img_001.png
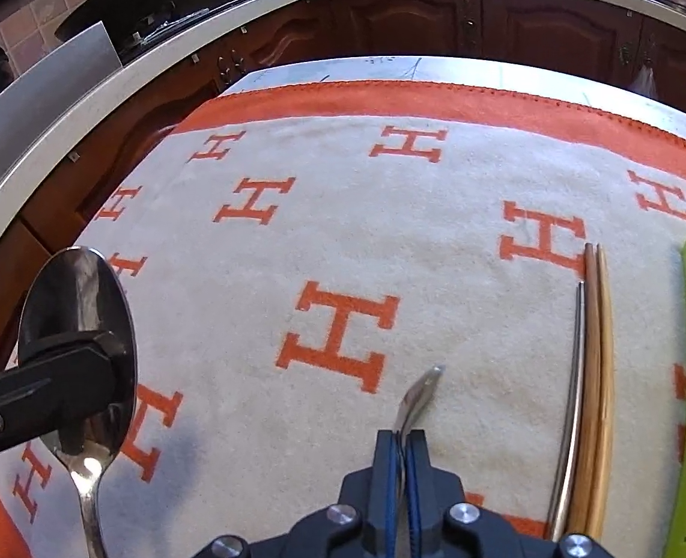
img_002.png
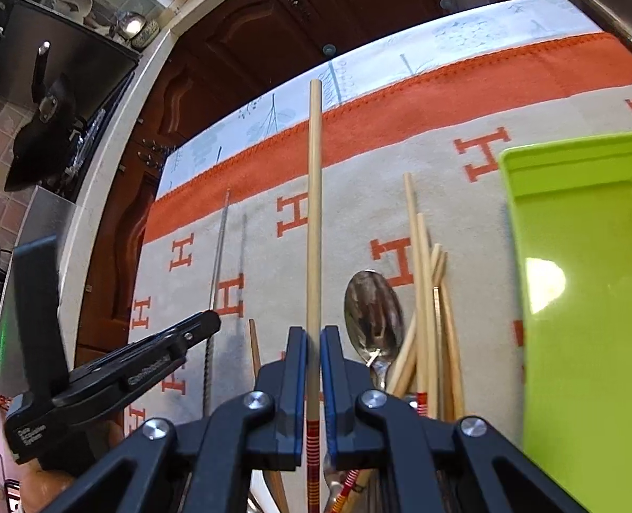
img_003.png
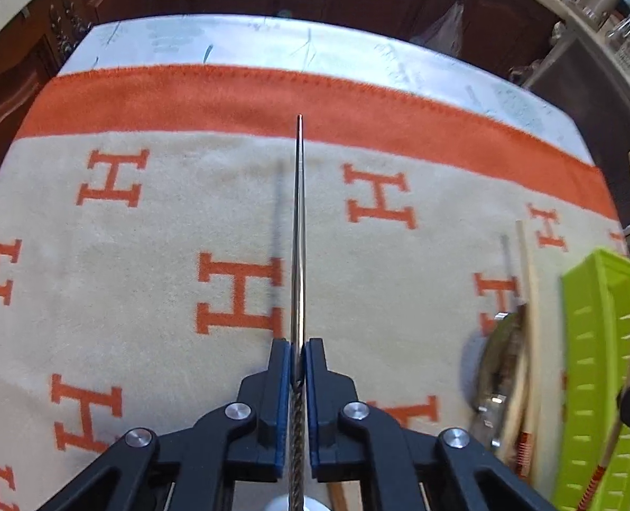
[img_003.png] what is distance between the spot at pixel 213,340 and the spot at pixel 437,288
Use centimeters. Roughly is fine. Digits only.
13
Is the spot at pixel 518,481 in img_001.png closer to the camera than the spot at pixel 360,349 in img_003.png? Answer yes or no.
Yes.
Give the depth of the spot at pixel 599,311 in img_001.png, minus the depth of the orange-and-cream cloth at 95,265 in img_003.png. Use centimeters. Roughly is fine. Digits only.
-2
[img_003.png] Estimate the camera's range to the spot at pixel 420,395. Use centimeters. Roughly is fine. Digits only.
16
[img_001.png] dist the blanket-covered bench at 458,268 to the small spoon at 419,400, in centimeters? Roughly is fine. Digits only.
7
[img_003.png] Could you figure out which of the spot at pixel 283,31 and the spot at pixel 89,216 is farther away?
spot at pixel 283,31
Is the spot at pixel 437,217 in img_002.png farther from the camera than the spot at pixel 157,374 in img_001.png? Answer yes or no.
Yes.
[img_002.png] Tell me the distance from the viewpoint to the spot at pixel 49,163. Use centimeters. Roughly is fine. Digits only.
57
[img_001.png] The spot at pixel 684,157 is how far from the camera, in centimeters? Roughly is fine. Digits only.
19
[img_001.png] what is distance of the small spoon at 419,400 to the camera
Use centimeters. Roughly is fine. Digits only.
13
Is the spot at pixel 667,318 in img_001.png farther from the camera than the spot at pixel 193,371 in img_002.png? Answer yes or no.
No.
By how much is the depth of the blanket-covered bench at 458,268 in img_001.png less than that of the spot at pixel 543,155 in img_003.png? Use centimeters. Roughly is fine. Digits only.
11
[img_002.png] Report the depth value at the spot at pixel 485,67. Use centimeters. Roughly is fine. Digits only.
24
